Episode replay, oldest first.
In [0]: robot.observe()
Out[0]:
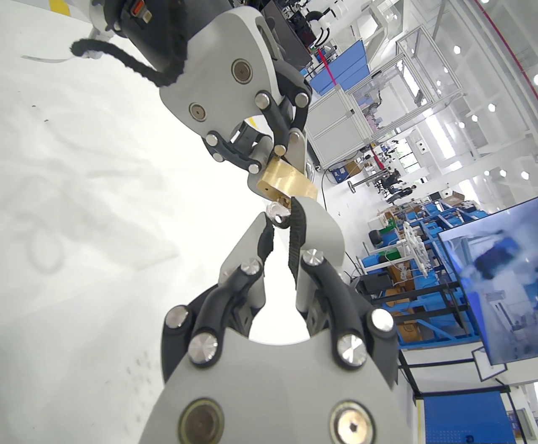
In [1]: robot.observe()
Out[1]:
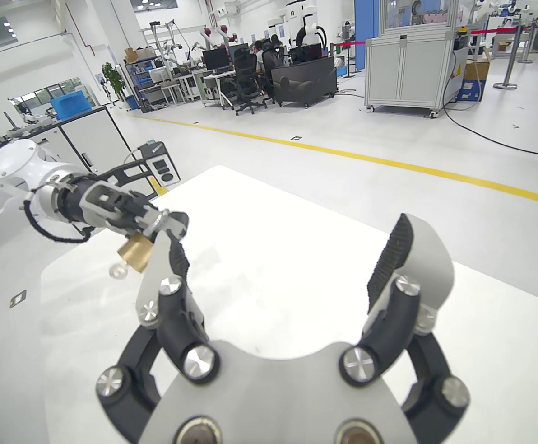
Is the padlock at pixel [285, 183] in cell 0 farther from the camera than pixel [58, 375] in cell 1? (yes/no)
No
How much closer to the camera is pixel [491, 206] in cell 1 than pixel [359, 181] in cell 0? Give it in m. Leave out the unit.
4.23
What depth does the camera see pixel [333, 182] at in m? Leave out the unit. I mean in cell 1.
1.91
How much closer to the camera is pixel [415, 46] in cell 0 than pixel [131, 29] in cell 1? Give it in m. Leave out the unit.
2.64
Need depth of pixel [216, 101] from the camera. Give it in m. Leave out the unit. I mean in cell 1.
5.62
